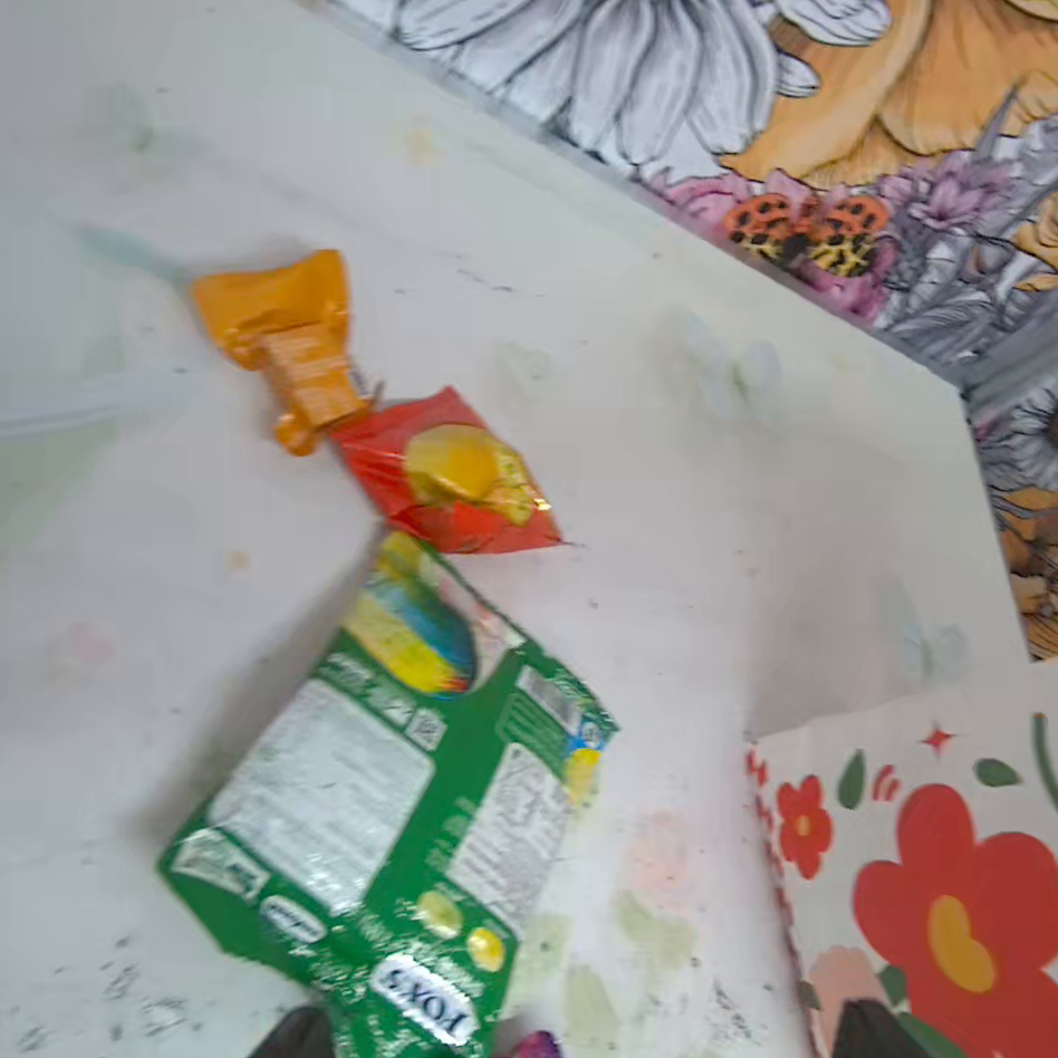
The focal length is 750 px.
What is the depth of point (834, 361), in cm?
62.8
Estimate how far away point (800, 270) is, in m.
0.660
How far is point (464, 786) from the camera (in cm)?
29.5
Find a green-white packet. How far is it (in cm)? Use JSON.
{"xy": [367, 855], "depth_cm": 26.5}
